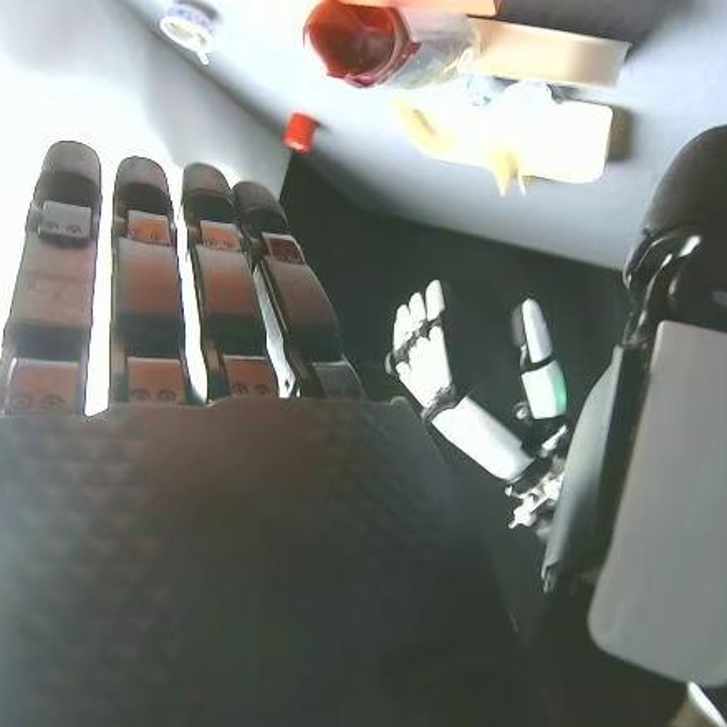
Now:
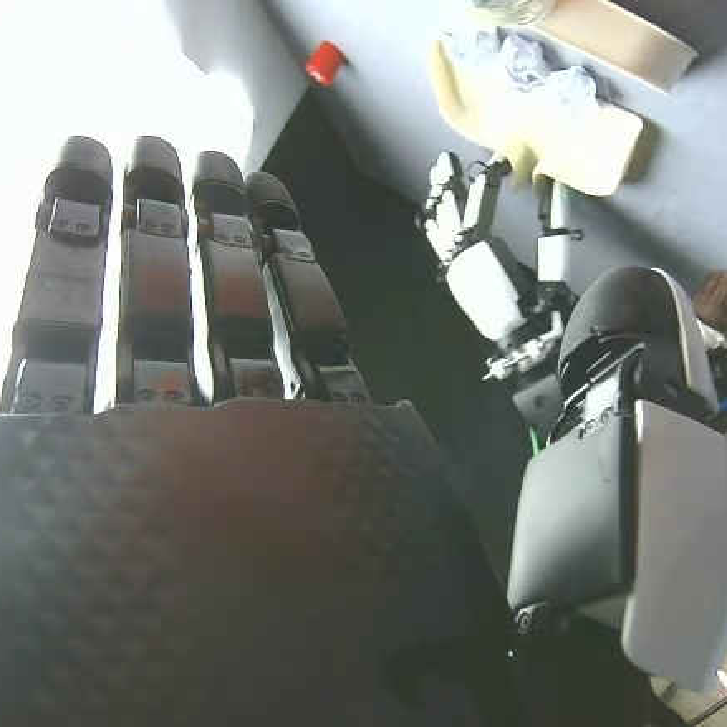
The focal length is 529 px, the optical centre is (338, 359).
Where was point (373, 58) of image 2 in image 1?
[342, 116]
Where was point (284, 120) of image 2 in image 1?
[278, 190]
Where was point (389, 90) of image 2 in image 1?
[365, 137]
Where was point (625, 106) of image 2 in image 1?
[583, 99]
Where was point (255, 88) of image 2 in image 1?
[245, 171]
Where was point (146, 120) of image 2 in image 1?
hidden
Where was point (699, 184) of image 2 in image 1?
[681, 144]
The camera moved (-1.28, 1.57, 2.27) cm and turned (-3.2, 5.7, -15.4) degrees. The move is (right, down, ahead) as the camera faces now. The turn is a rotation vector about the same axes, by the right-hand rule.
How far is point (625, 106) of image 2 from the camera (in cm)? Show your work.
Same point in image 1: (583, 99)
Lens distortion: too large to triangulate
Estimated depth ≈ 36.7 cm
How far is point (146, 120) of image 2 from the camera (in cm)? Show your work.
Same point in image 1: hidden, so can't triangulate
Estimated depth ≈ 54.7 cm
